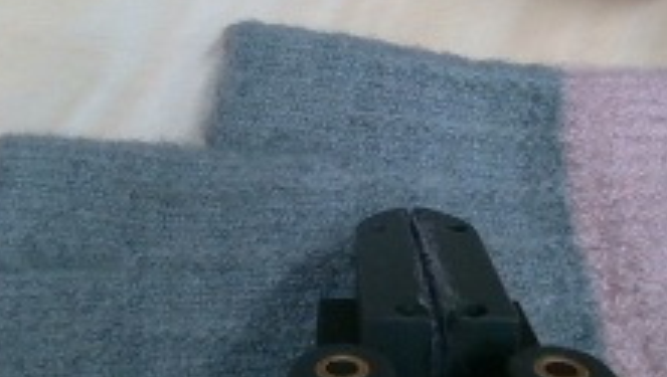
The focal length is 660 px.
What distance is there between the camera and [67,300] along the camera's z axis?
93mm

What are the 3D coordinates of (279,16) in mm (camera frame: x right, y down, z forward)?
(-11, -36, 139)

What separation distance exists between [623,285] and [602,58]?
52 mm

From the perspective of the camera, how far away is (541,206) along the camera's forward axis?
12.7cm

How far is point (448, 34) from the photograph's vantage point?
142 mm

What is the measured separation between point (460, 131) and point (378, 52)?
2.5 cm

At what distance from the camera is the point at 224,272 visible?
0.097 m

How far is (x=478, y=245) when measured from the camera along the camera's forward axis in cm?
9.1

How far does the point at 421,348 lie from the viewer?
0.075 m

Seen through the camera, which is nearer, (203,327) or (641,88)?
(203,327)

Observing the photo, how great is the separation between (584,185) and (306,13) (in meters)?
0.067

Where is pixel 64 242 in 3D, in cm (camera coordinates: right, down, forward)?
(-3.9, 0.8, 9.7)

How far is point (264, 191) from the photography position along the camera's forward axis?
4.07 inches

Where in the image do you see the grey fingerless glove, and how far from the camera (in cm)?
(318, 224), 10.2 cm

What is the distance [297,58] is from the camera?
134 mm

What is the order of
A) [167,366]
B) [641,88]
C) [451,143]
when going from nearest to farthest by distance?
1. [167,366]
2. [451,143]
3. [641,88]

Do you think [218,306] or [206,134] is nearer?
[218,306]

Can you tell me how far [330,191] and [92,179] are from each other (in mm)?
45
